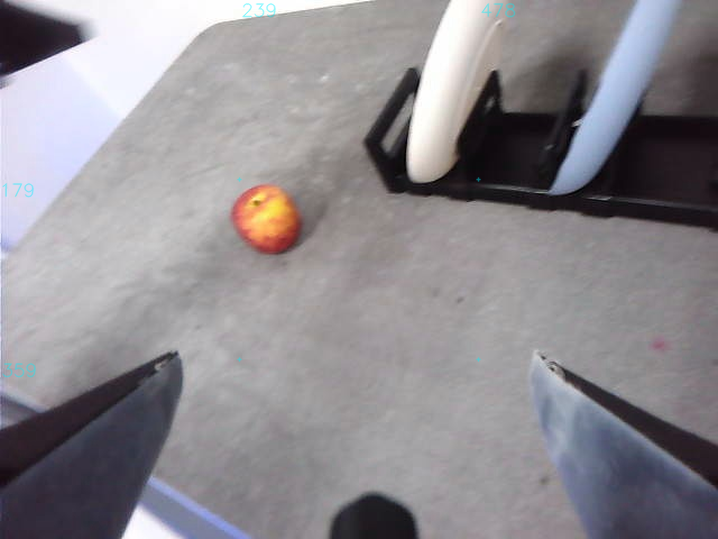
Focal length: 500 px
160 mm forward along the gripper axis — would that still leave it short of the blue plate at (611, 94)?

yep

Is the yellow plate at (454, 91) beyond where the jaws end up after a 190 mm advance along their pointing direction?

yep

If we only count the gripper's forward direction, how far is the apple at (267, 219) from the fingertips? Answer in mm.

~409 mm

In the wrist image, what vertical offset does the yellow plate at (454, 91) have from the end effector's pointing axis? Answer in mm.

up by 57 mm

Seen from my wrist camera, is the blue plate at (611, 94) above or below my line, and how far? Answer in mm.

up by 58 mm

